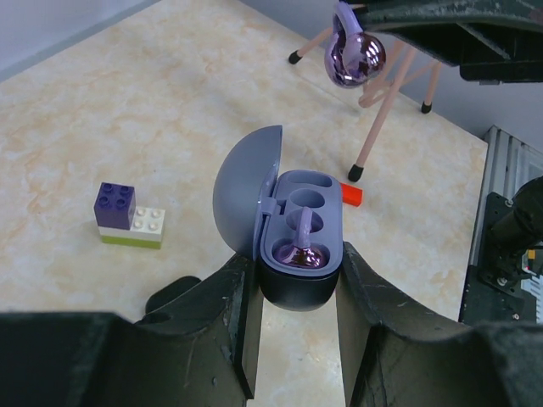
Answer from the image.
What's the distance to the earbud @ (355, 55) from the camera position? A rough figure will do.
11 centimeters
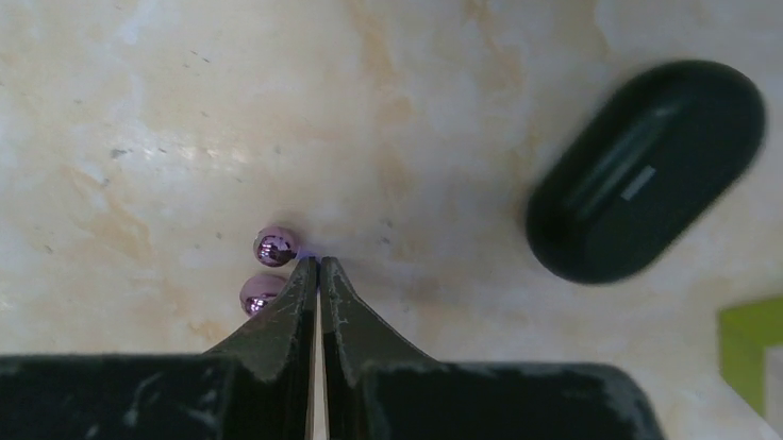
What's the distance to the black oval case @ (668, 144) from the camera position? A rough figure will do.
11 centimeters
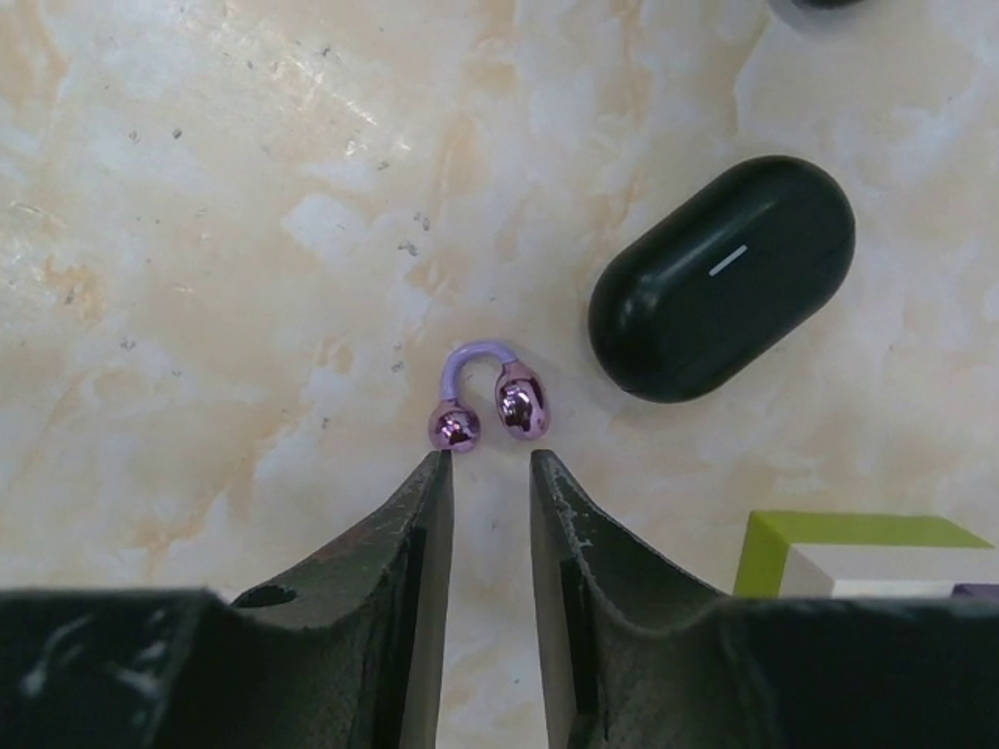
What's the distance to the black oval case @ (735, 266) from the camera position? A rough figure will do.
15 centimeters
